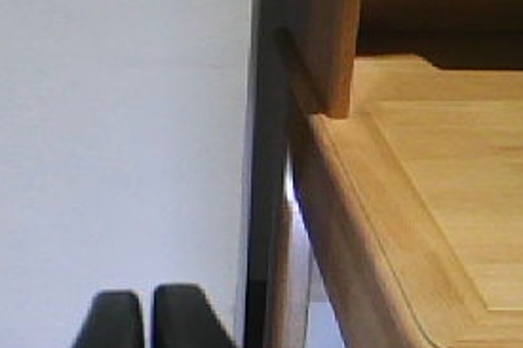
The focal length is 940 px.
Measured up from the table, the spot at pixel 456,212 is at 0 centimeters.
